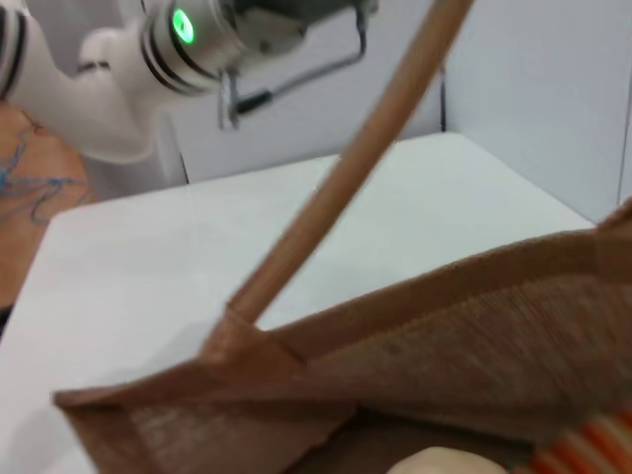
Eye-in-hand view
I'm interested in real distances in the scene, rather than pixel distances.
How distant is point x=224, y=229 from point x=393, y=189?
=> Around 22.1 cm.
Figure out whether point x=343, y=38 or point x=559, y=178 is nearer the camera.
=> Point x=559, y=178.
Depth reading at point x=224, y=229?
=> Around 70.5 cm.
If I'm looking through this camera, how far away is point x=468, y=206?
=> Around 69.3 cm.
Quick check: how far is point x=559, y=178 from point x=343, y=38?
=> Around 36.0 cm.
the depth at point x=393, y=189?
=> Around 76.5 cm.
